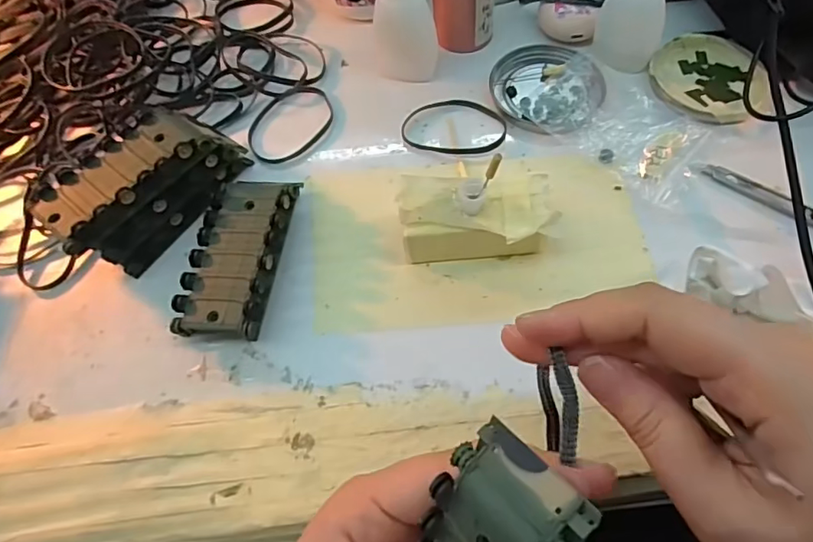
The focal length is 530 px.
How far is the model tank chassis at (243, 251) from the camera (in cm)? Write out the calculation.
Edge pixels: (254, 182), (210, 333)
Real span ~ 8.7 cm
Apparent span = sqrt((254 - 210)**2 + (333 - 182)**2) = 157 px
Depth = focal length * real span / apparent span = 530 * 8.7 / 157 = 29.4 cm
